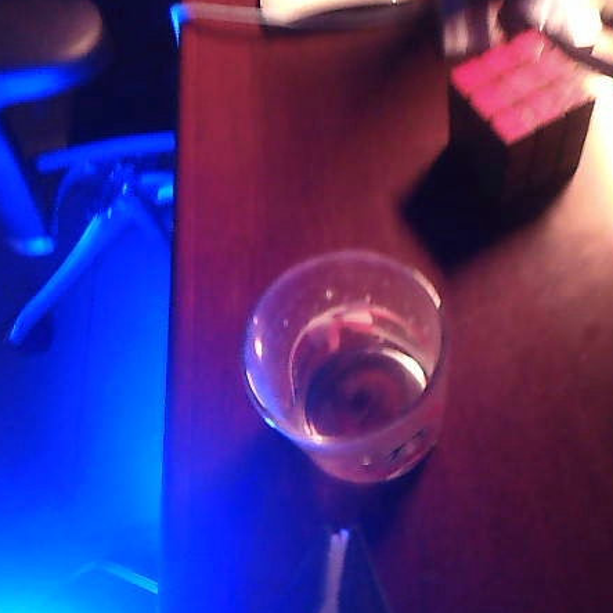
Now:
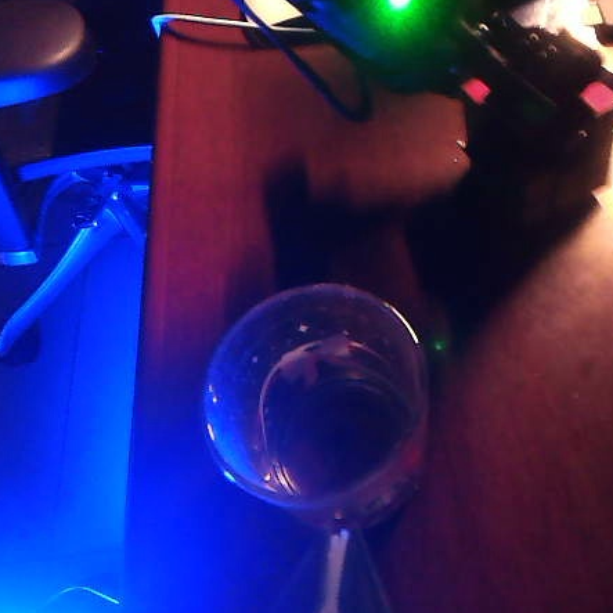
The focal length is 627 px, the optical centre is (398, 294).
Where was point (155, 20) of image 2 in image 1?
[174, 9]
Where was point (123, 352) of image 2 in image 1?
[135, 340]
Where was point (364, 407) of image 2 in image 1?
[385, 371]
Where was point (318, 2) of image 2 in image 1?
moved
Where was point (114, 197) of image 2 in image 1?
[124, 188]
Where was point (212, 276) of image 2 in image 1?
[238, 252]
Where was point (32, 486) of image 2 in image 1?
[49, 472]
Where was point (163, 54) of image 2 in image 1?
[184, 45]
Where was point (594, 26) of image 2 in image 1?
[599, 8]
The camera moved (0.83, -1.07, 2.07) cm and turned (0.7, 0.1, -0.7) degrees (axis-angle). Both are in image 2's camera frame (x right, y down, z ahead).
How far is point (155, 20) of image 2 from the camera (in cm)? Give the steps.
In image 1: (174, 9)
Lens distortion: small
Corrected for the turn = (174, 9) rotated by (-0.7, -0.1, 0.7) degrees = (177, 15)
Disparity in x = 177 − 155 = 22 px
Pixels from centre = 177 − 398 = -221 px
Depth = (focal length × move right − pixels from centre × move ahead) ÷ disparity = (627 × 0.83 − (-221) × 2.07) ÷ 22 = (520.41 − (-457.47)) ÷ 22 = 977.88 ÷ 22 = 44.4 cm
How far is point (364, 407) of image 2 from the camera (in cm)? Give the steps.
In image 1: (385, 371)
Lens distortion: small
Corrected for the turn = (385, 371) rotated by (-0.7, -0.1, 0.7) degrees = (383, 379)
Disparity in y = 379 − 407 = -28 px
Pixels from centre = 379 − 294 = 85 px
Depth = (focal length × move down − pixels from centre × move ahead) ÷ disparity = (627 × (-1.07) − 85 × 2.07) ÷ (-28) = (-670.89 − 175.95) ÷ (-28) = -846.84 ÷ (-28) = 30.2 cm
